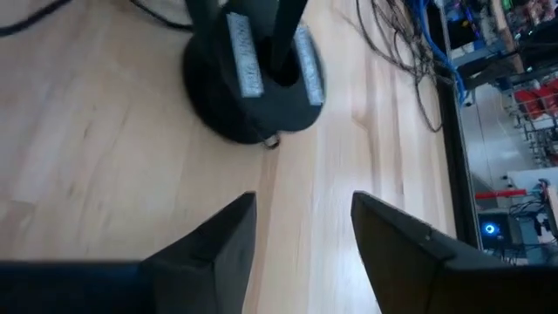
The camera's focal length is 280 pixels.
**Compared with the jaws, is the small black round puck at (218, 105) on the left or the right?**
left

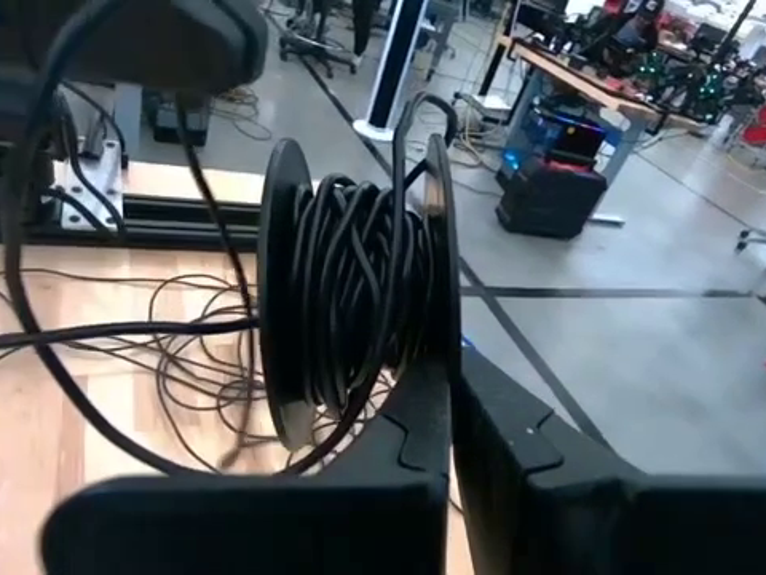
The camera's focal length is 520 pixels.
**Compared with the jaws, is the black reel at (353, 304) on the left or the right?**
left

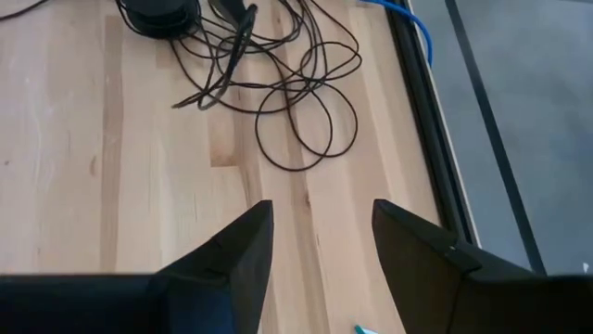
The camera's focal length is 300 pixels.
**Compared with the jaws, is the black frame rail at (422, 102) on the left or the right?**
right

